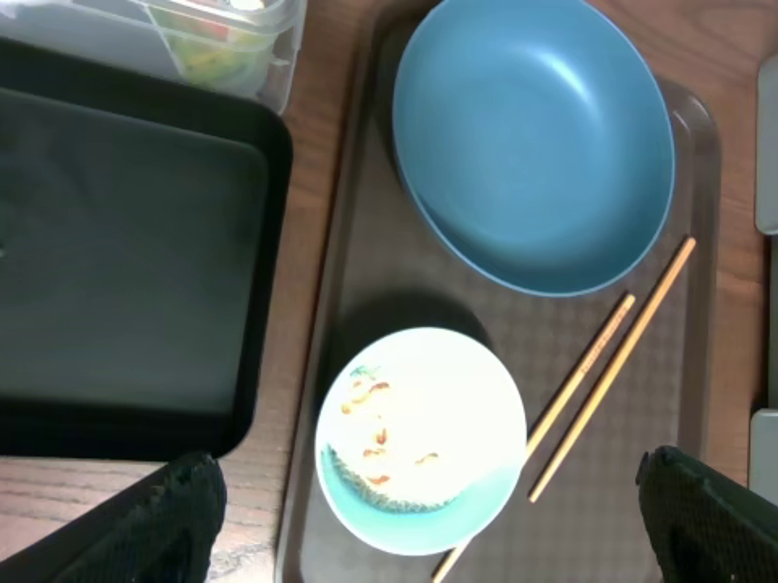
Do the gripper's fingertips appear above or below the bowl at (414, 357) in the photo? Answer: Below.
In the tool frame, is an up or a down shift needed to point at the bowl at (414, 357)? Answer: Down.
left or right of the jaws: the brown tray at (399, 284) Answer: Left.
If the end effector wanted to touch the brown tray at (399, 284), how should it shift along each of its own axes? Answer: 18 mm left, then 70 mm down, then 232 mm forward.
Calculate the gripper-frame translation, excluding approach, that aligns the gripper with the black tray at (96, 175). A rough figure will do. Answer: 177 mm left, then 6 mm up.
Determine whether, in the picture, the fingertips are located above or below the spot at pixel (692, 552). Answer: Above.
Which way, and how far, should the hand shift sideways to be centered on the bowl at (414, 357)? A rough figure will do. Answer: 8 mm left.
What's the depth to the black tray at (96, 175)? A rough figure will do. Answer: 280 mm.
